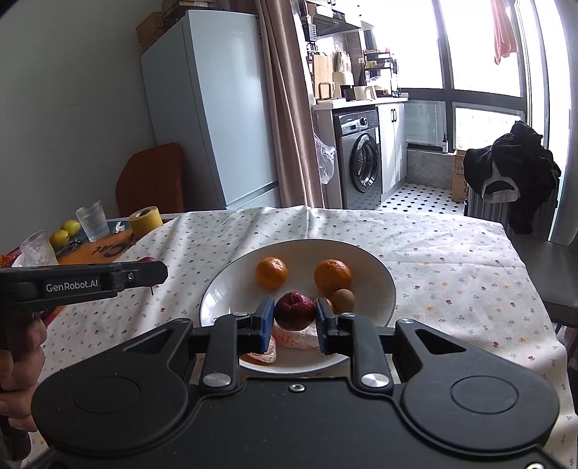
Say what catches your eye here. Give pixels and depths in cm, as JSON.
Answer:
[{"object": "small brown fruit", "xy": [343, 300], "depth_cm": 27.5}, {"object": "white plate", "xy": [361, 254], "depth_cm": 32.4}, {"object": "dark red apple", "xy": [294, 312], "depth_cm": 12.4}, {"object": "yellow tape roll", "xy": [145, 217], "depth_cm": 55.5}]

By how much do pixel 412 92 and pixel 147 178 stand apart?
2.55 m

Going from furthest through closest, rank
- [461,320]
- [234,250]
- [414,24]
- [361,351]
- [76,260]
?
[414,24]
[76,260]
[234,250]
[461,320]
[361,351]

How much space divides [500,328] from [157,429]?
1.033 ft

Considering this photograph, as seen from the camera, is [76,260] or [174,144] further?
[174,144]

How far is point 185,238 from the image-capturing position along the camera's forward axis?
517 mm

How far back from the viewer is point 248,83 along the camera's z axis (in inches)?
41.42

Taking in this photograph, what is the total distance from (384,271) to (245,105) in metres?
1.05

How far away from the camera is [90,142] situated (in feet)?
3.26

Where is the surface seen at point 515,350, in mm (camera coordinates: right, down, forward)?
(223, 115, 188)

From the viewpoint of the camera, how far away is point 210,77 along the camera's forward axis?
89.9 cm

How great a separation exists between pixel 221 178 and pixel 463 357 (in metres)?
1.11

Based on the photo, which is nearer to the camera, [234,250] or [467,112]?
[234,250]

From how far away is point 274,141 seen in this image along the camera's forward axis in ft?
4.05

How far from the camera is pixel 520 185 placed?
2.551 feet

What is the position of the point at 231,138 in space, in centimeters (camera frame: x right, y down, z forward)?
(-27.5, -41.8, 106.1)

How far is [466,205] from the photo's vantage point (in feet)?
3.71

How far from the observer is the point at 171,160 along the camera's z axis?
109.3 cm
